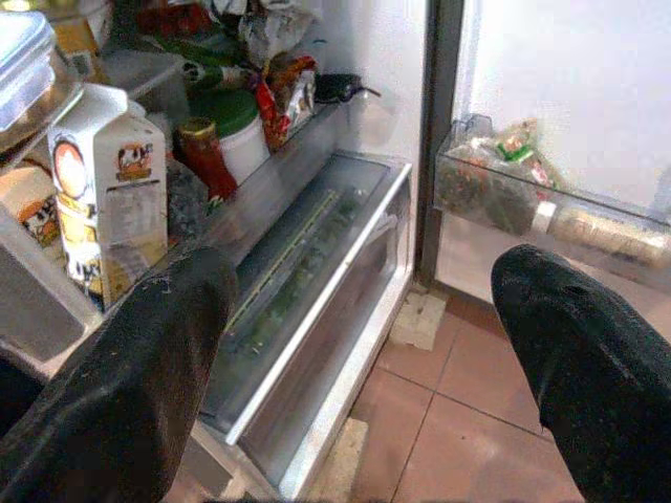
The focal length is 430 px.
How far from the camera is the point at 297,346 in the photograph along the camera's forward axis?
0.500 m

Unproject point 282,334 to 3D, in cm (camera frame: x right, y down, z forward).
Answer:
(-6.6, 10.0, 51.2)

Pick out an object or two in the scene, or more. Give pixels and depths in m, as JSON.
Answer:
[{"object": "green-lidded jar", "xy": [236, 125], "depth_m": 0.500}]

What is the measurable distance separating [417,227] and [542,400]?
75.5 centimetres

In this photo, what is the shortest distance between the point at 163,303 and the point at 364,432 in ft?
2.501

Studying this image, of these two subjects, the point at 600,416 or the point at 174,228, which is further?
the point at 174,228

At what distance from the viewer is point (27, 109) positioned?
0.316m

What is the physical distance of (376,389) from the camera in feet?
2.764

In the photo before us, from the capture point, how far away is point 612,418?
6.1cm

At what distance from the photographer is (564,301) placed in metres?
0.072

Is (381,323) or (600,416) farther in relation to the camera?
(381,323)

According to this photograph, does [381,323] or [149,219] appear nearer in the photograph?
[149,219]

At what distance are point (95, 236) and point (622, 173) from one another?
1.869 ft

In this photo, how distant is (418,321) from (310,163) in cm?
42.2

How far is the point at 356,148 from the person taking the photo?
72.5cm

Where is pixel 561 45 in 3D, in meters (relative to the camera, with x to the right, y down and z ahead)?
(0.242, -0.222, 0.464)

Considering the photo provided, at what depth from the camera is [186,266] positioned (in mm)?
83

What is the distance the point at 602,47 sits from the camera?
0.442m
